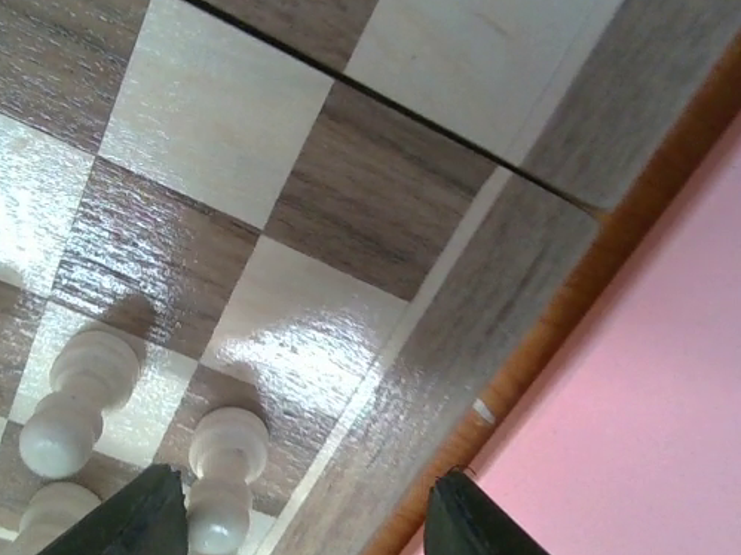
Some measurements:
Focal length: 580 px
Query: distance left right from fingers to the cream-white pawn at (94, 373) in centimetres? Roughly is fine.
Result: 4 left
